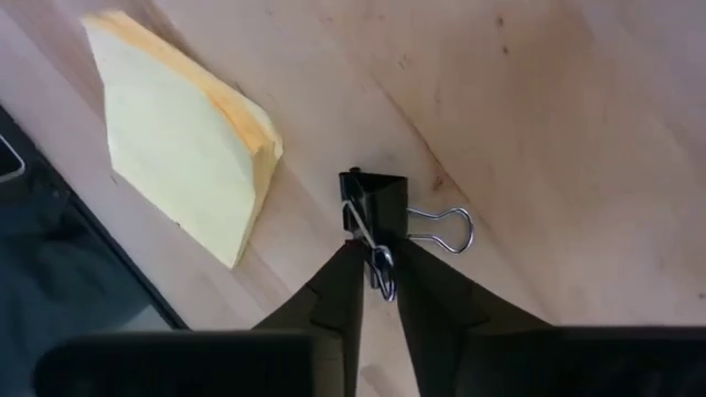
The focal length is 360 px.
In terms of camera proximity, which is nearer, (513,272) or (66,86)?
(513,272)

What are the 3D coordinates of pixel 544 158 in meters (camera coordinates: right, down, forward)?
(0.048, -0.010, 0.089)

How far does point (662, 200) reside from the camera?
0.265 feet

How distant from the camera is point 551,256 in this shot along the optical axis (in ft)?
0.321

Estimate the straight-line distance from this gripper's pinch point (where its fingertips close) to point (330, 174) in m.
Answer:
0.033

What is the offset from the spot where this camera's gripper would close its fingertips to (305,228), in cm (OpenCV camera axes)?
(-2.8, -0.7, 2.7)

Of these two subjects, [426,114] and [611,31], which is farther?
[426,114]

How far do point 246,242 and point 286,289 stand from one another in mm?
27

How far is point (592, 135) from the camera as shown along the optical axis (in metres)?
0.082

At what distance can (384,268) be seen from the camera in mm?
107

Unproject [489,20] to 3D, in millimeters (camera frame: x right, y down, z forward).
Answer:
(32, -41, 82)

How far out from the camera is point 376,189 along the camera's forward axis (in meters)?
0.102

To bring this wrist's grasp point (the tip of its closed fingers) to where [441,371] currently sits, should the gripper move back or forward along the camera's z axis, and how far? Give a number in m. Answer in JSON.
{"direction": "back", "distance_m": 0.039}

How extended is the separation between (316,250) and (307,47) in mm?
72

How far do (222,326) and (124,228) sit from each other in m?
0.079

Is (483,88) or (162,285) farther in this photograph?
(162,285)

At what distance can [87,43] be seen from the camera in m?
0.151

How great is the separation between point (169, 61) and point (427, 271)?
10.4cm

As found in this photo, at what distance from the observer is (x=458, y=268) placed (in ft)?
0.369

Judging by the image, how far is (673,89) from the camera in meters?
0.072

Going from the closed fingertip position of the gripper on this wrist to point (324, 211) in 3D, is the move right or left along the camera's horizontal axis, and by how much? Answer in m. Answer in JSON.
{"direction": "left", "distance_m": 0.020}

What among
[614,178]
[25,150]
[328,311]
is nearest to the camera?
[328,311]

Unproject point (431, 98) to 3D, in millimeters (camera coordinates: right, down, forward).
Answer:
(21, -26, 95)

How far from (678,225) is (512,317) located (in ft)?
0.173

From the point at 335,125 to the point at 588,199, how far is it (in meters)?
0.071

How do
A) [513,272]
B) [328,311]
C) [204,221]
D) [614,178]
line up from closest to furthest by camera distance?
[328,311], [614,178], [513,272], [204,221]

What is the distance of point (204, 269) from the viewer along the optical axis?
0.180m
